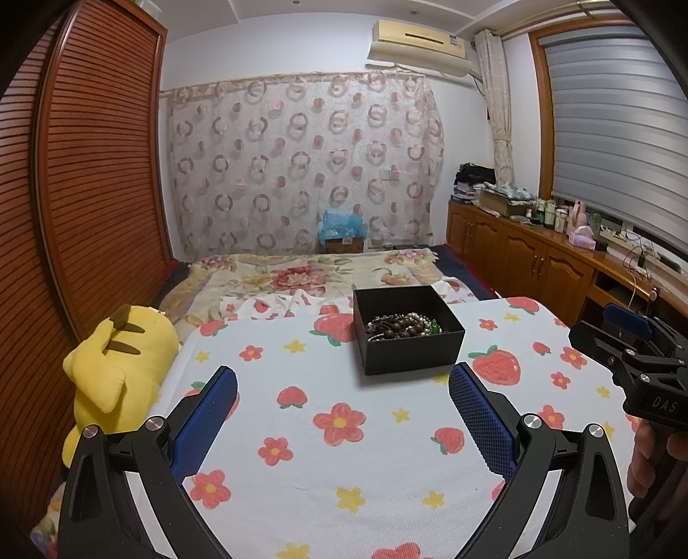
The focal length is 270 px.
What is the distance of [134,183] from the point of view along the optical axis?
778 mm

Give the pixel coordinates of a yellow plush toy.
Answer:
[116, 366]

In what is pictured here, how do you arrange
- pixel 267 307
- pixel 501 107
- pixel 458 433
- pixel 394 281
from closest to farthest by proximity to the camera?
1. pixel 458 433
2. pixel 267 307
3. pixel 394 281
4. pixel 501 107

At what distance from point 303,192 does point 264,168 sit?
38.3cm

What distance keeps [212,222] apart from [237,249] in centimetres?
32.7

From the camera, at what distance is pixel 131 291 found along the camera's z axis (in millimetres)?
791

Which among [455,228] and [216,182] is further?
[455,228]

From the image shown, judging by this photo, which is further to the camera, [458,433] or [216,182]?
[216,182]

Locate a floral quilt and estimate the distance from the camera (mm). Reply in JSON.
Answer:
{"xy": [301, 275], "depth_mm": 1282}

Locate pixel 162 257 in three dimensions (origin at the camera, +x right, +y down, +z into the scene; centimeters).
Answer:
(-87.9, -17.0, 105.7)

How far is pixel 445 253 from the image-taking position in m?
1.493

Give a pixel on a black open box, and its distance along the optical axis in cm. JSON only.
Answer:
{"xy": [409, 344], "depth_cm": 30.2}

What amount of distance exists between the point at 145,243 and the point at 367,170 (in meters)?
1.718

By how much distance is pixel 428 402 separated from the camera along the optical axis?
280 mm

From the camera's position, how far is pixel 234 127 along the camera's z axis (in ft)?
5.445

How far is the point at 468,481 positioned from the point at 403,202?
2197 mm

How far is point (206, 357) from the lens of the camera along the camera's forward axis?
34.9 centimetres

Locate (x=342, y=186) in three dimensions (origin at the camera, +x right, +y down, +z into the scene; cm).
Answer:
(-0.6, -86.4, 204.8)

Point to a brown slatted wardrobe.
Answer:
[86,194]

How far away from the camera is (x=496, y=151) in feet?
5.622

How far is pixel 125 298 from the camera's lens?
74.4 cm
